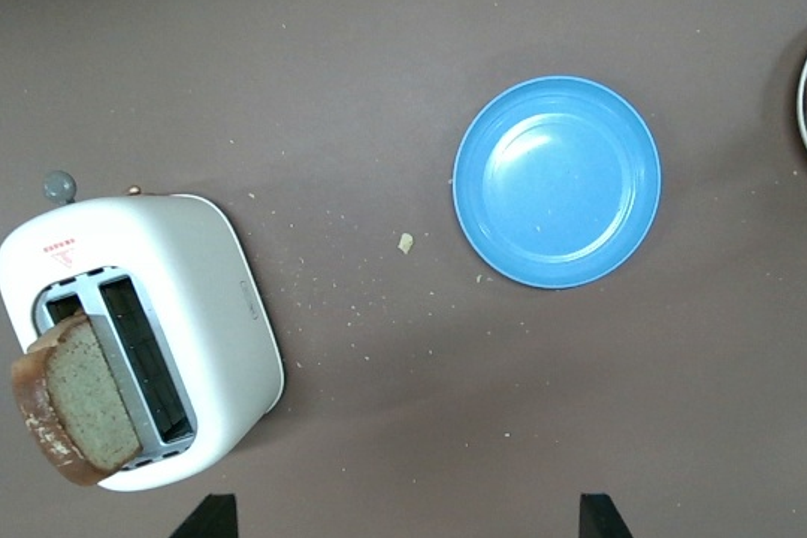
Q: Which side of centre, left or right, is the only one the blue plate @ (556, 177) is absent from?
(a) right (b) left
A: (b) left
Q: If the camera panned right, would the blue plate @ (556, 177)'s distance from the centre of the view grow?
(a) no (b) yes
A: (a) no
